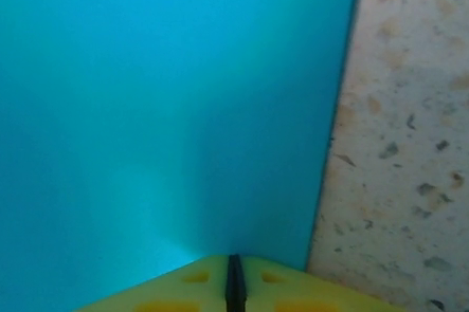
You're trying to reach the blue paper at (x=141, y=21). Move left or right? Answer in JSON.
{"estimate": "left"}
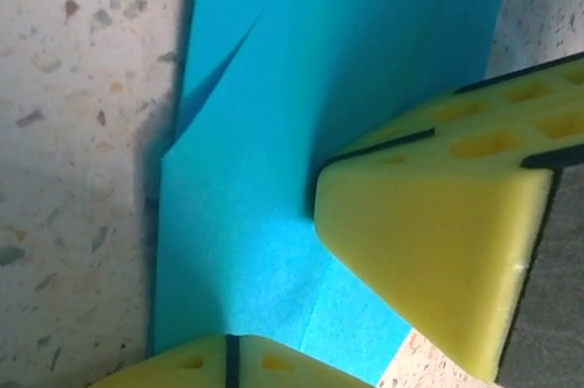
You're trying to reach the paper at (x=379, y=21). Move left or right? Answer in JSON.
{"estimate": "right"}
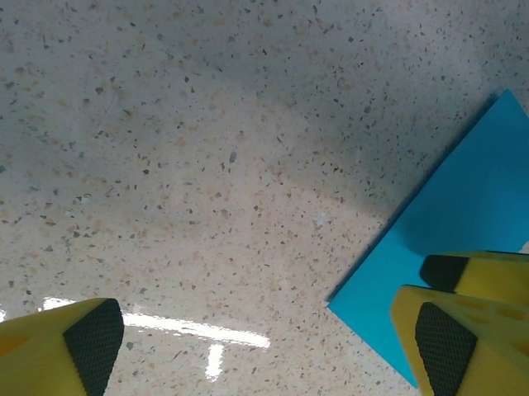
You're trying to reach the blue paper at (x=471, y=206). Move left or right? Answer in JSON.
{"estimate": "right"}
